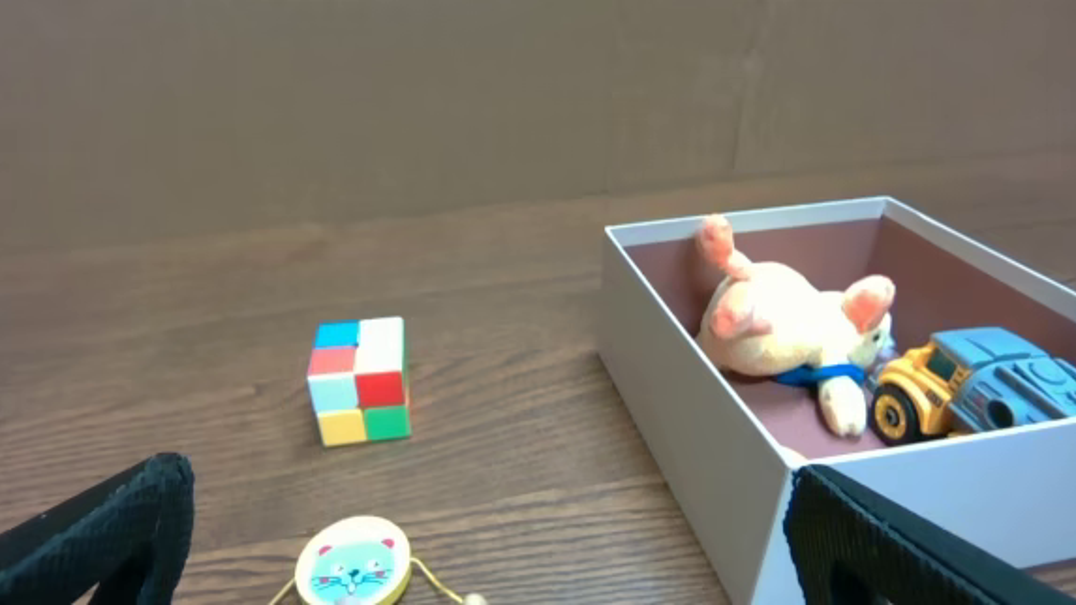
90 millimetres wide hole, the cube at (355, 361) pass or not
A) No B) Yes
B) Yes
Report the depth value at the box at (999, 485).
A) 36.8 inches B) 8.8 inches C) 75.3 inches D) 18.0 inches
B) 8.8 inches
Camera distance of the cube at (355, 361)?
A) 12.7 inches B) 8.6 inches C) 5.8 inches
A) 12.7 inches
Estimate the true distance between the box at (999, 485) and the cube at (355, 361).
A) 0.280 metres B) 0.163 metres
A) 0.280 metres
